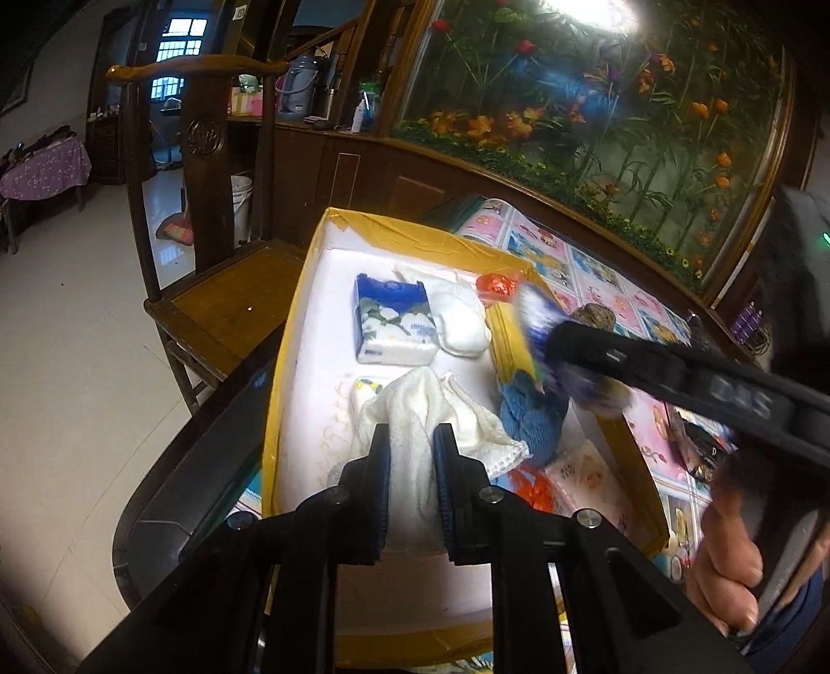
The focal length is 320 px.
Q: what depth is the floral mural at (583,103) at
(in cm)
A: 90.4 cm.
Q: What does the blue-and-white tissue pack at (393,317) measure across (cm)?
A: 5.5 cm.
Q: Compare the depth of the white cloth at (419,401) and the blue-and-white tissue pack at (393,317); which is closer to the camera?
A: The white cloth.
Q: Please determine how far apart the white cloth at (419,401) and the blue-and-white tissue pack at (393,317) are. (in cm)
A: 10.9 cm.
